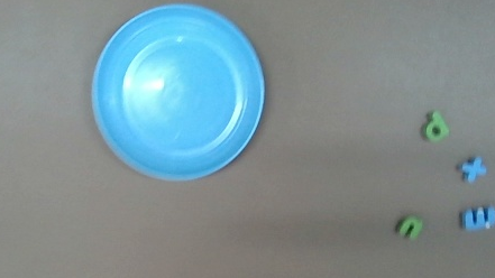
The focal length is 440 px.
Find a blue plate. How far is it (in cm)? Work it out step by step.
Pixel: (177, 86)
Edges: (177, 5), (177, 179)
Size in the image = 179 - 5 = 174 px
True size ≈ 20.0 cm
Depth = focal length · true size / size in the image = 440 · 20.0 / 174 = 50.6 cm
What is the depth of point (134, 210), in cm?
56.1
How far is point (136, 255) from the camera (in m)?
0.574
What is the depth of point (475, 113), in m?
0.521
